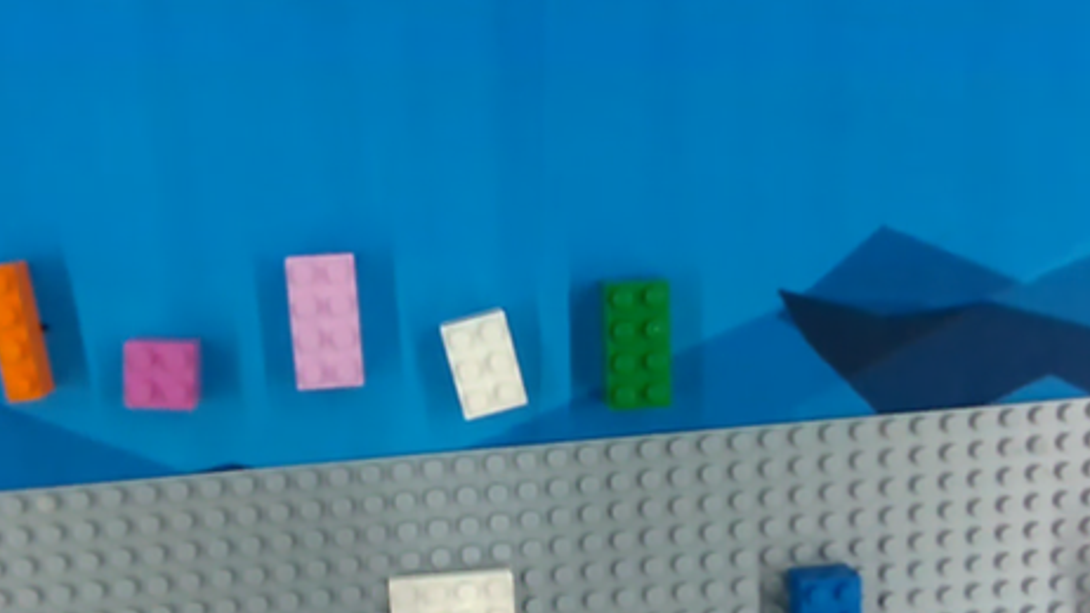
**What's the real length of the small green plastic Lego brick located at (638,300), longest dimension in inches?**
Around 1.2 inches long.

**Please give distance of the small green plastic Lego brick located at (638,300) from the small blue brick located at (819,585). Give it in inches.**
That's roughly 3.5 inches.

**Teleop here, how wide is the small green plastic Lego brick located at (638,300) so I can set the jaws in inches?**
Somewhere near 0.6 inches.

